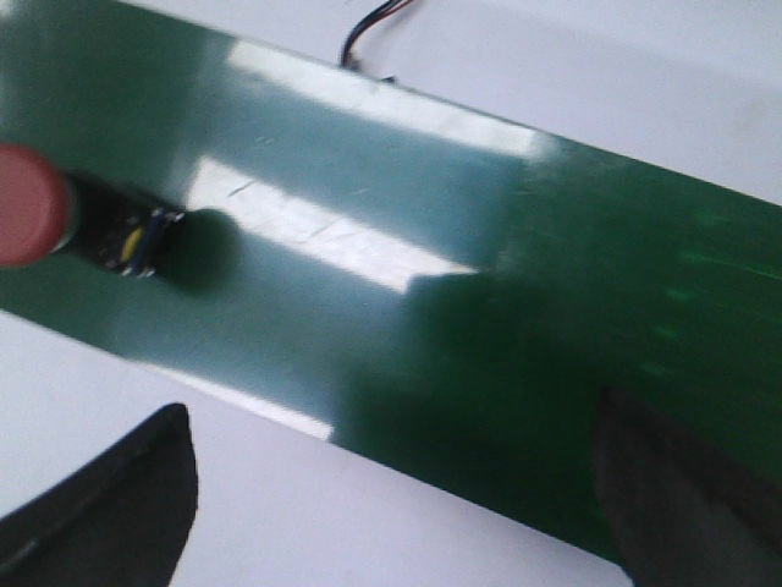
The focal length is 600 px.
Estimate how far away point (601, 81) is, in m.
0.30
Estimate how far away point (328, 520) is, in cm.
31.2
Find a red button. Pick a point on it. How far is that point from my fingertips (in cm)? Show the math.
Where the fingertips would meet: pixel (402, 444), depth ≈ 11.7 cm
Red button: pixel (33, 190), depth ≈ 18.3 cm
Ahead = object depth - fingertip depth = 18.3 - 11.7 = 6.6 cm
Right of the fingertips ≈ -11.0 cm
Down from the fingertips ≈ -5.9 cm
Straight-line distance = sqrt(ahead^2 + right^2 + down^2) = sqrt(6.6^2 + (-11.0)^2 + (-5.9)^2) = 14.1 cm
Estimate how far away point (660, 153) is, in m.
0.30
